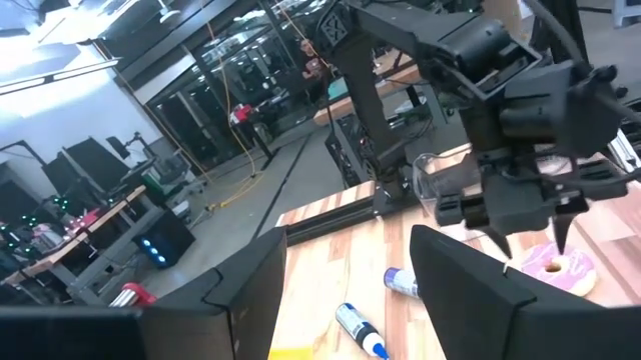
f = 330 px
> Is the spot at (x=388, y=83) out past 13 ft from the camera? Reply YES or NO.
NO
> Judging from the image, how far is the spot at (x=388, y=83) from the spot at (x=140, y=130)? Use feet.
Straight line: 14.0 ft.
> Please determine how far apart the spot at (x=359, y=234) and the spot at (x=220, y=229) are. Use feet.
Best guess: 10.7 ft.
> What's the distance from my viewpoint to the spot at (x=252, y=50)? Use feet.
15.4 ft, roughly.
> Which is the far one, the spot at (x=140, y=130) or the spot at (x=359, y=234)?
The spot at (x=140, y=130), it's more distant.
